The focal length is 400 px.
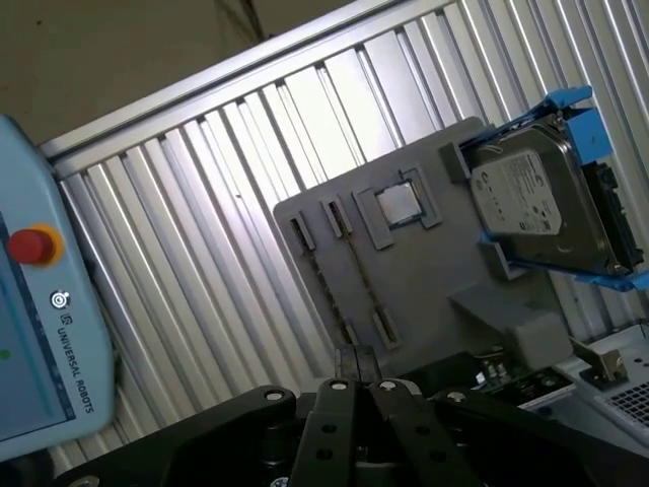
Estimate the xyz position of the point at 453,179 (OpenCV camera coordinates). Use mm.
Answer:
(113, -61, 353)

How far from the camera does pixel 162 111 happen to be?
1.191ft

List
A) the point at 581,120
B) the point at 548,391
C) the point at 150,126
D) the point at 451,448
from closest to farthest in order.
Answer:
the point at 451,448, the point at 581,120, the point at 548,391, the point at 150,126

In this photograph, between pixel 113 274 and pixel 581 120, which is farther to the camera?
pixel 113 274

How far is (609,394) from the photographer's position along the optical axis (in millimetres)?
323

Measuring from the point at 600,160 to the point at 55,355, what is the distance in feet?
1.708

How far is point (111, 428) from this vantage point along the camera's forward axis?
38.2 cm

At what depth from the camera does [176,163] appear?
365 millimetres

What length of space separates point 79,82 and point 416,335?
1144mm

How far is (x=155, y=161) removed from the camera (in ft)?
1.193

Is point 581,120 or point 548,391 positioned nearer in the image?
point 581,120

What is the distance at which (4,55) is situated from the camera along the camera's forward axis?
1.092 metres

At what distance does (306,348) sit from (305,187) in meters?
0.151

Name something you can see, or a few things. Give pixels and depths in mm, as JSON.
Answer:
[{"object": "pale blue plastic pendant", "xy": [41, 336], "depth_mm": 345}]

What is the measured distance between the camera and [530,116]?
0.778 ft

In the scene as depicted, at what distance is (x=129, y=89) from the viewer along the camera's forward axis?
1059 millimetres

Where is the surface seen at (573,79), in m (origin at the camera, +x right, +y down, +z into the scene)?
(0.227, -0.154, 0.363)

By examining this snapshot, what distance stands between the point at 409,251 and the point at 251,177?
15.9 centimetres
